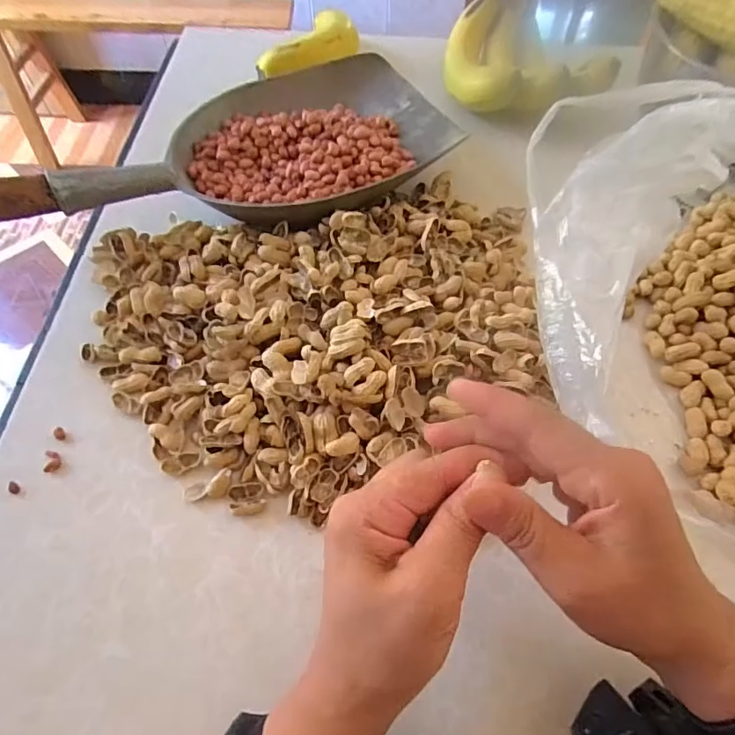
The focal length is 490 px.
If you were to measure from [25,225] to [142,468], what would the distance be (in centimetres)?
140.9

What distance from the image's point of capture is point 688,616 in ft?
0.580

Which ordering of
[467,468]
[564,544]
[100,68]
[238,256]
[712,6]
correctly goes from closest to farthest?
[564,544] < [467,468] < [238,256] < [712,6] < [100,68]

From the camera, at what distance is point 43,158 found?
145.4cm

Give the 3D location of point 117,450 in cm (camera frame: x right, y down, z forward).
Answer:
(-16.2, 5.5, 32.6)

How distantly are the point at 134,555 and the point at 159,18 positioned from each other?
53.23 inches

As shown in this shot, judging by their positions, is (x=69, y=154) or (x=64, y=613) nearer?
(x=64, y=613)

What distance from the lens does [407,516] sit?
200 millimetres

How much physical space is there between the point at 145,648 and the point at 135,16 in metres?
1.397

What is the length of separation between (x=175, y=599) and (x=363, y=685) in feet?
0.485

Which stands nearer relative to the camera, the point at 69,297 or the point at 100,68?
the point at 69,297

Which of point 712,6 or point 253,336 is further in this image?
point 712,6

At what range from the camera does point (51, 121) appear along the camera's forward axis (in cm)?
153.5

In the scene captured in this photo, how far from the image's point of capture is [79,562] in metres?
0.292

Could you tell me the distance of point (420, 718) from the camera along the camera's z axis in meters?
0.237

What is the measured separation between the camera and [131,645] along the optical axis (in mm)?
268

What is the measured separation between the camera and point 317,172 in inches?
16.49

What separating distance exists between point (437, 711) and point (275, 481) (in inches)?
6.15

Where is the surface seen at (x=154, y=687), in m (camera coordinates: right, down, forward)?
(-0.111, 0.168, 0.255)

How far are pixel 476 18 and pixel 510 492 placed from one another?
560 mm

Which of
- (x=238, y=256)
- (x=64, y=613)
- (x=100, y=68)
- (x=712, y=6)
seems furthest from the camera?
(x=100, y=68)

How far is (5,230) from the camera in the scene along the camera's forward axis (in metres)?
1.387

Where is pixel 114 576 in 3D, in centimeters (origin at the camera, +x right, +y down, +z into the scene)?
(-14.7, 12.3, 28.9)
